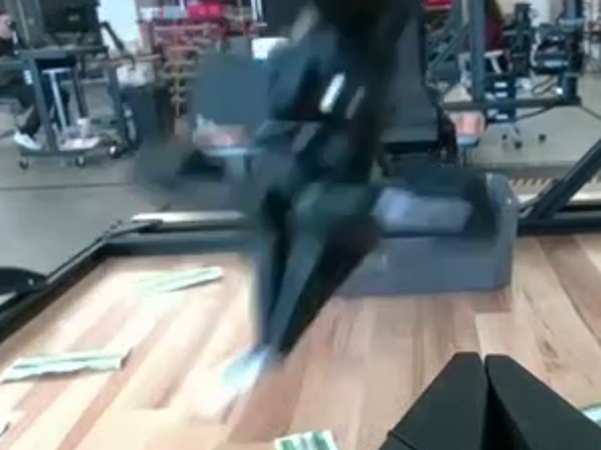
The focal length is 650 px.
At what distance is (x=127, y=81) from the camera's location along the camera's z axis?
15.342ft

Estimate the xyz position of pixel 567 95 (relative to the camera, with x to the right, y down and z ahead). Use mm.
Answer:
(1565, -772, 3672)

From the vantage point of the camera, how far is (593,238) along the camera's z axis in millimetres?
706

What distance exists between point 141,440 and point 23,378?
0.513 feet

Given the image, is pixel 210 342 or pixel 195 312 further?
pixel 195 312

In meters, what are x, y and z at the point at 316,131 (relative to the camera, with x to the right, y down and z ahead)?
(0.008, -0.041, 0.299)

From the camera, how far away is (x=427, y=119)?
680mm

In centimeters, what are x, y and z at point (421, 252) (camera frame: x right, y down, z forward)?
(11.3, 2.5, 60.2)

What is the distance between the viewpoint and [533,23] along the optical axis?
153.36 inches

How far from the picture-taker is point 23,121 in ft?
15.985

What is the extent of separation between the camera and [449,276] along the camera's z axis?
60.4 centimetres

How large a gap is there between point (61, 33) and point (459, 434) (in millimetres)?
5042

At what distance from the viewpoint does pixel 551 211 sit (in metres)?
0.749

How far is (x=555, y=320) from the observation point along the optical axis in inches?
20.61

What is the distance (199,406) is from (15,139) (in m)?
5.109

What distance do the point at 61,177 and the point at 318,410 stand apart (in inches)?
178.52

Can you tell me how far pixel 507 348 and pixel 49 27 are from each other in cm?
475.0

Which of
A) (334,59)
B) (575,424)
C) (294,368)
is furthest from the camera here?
(294,368)

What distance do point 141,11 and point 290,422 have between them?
4599 millimetres

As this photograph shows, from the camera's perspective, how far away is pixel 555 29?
3.858m

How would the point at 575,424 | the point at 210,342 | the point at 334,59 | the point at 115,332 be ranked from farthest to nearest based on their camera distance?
the point at 115,332 > the point at 210,342 > the point at 334,59 > the point at 575,424

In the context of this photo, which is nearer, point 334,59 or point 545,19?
point 334,59

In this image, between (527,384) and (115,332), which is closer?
(527,384)
